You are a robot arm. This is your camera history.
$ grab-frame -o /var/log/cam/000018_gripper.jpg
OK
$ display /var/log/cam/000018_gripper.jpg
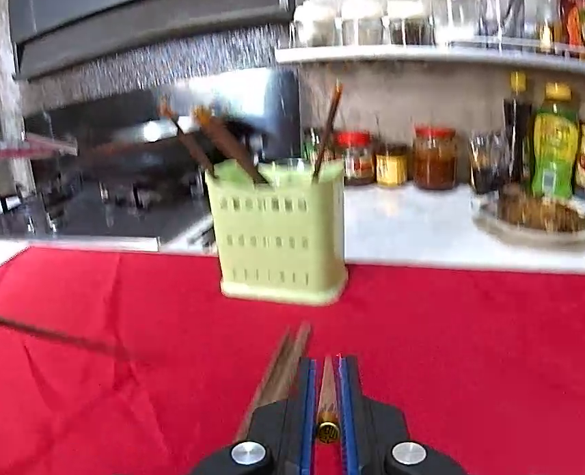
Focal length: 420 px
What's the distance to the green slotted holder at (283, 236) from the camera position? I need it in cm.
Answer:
43.5 centimetres
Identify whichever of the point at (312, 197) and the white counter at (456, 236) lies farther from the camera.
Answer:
the white counter at (456, 236)
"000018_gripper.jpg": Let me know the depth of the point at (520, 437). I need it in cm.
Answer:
24.2 centimetres
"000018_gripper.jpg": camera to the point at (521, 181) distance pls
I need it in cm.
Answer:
77.7 centimetres
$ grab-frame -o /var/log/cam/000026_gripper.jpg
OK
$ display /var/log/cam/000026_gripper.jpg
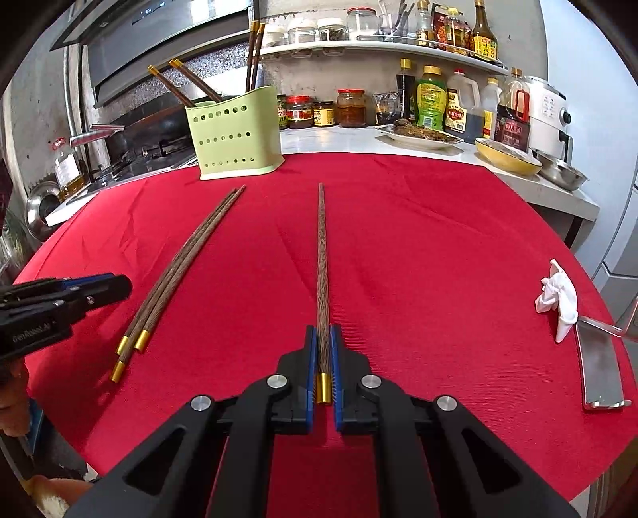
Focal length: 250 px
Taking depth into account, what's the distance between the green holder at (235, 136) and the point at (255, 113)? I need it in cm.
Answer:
4.7 centimetres
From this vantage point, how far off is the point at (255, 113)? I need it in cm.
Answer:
28.3 centimetres
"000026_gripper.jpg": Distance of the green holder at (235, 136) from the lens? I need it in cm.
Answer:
30.8 centimetres
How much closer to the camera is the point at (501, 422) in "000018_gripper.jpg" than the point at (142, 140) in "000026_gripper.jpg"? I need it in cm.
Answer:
24.3 centimetres
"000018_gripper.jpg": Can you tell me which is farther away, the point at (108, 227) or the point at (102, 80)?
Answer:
the point at (102, 80)
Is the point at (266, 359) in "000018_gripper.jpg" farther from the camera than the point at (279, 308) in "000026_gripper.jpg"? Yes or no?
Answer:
yes
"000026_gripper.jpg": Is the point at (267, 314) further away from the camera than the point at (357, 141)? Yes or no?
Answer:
no
